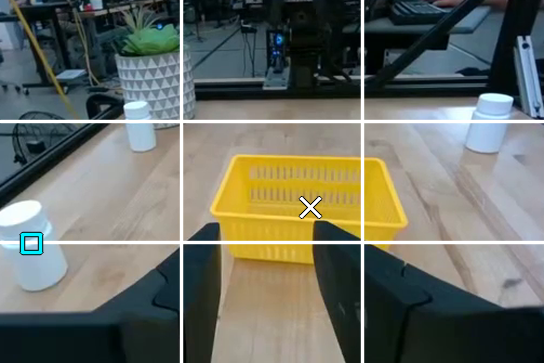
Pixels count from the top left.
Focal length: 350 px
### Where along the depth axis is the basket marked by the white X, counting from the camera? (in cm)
37.1

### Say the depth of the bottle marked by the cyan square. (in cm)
28.5

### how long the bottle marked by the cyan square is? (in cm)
7.8

